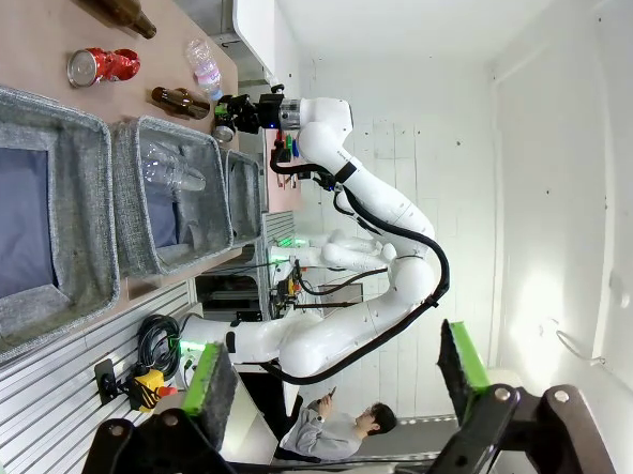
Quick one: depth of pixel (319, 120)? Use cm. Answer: The depth is 88.1 centimeters.
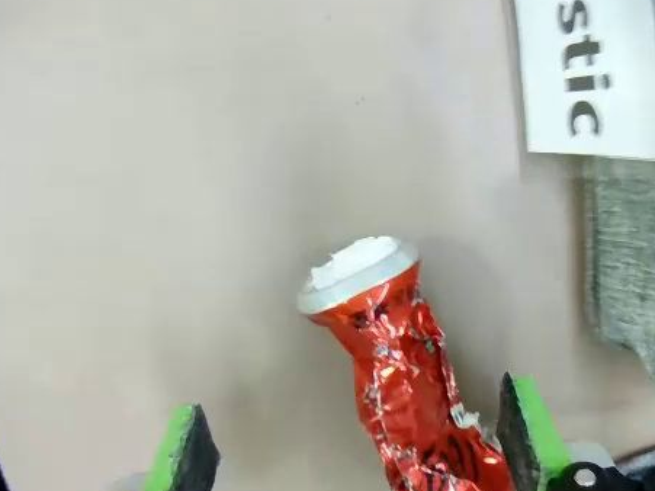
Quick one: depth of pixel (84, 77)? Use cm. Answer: The depth is 21.5 centimeters.
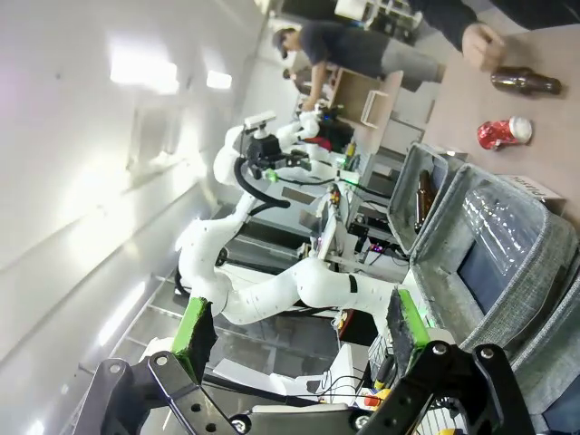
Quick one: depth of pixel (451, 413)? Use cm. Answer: The depth is 61.2 centimeters.
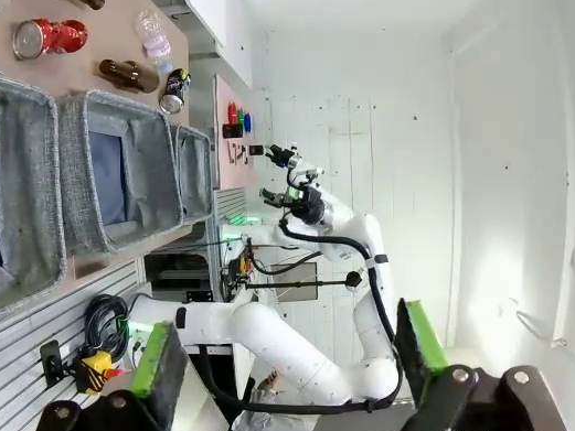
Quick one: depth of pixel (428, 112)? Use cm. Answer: The depth is 315.5 centimeters.
